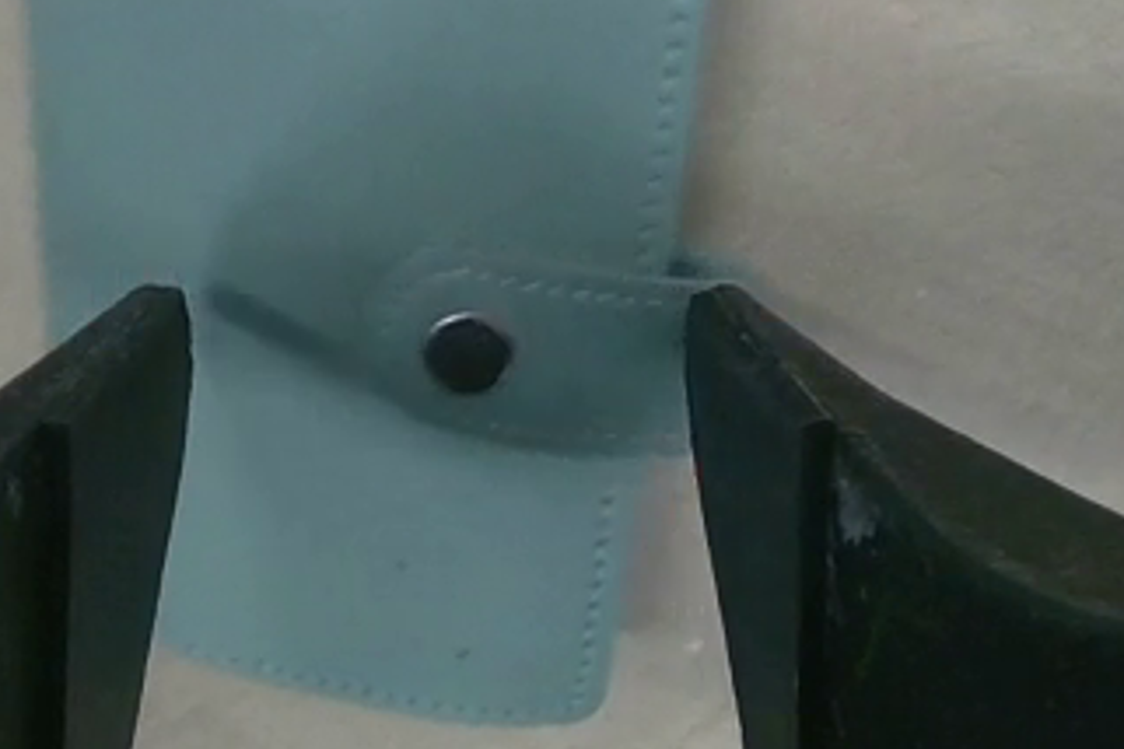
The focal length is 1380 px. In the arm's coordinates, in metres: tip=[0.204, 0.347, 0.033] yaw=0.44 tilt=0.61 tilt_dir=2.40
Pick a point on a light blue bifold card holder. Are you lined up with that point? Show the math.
Light blue bifold card holder: pixel (372, 103)
Where the gripper would land if lowered vertically: (461, 279)
Offset right in the image ~ -0.010 m
Offset up in the image ~ 0.020 m
Image right, in the arm's axes = (cos(yaw), sin(yaw)) = (cos(0.44), sin(0.44)) = (0.905, 0.426)
Image up, in the arm's axes = (-sin(yaw), cos(yaw)) = (-0.426, 0.905)
Move = offset right * image right + offset up * image up = -0.010 * (0.905, 0.426) + 0.020 * (-0.426, 0.905) = (-0.018, 0.014) m
New position = tip + move = (0.204, 0.347) + (-0.018, 0.014) = (0.186, 0.361) m
Length of the move = sqrt((-0.018)**2 + 0.014**2) = 0.023 m
Lined up (within 0.02 m)? 0.023 >= 0.02, so no
